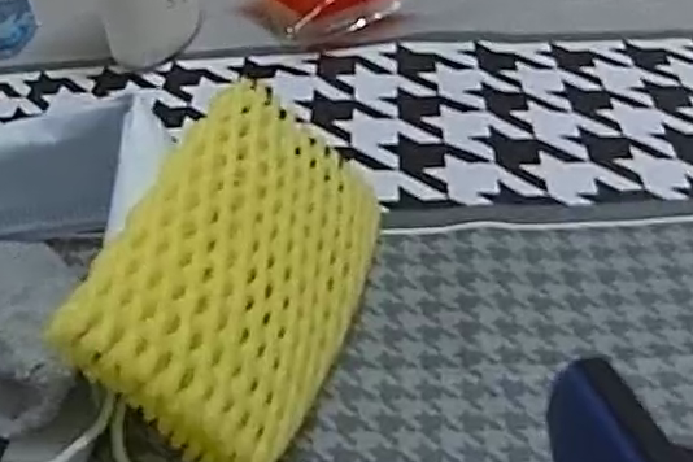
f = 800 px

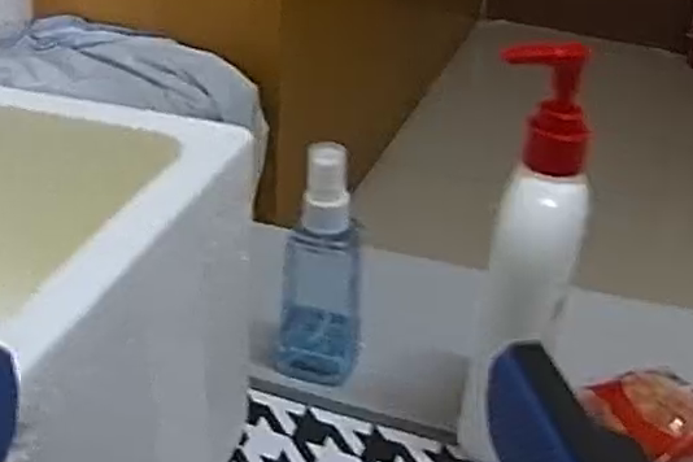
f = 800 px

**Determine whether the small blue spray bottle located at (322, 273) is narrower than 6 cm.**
yes

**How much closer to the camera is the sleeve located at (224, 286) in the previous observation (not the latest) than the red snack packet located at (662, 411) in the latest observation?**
14.6 cm

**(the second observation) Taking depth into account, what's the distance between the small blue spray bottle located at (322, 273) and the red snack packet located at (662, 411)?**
19.0 cm

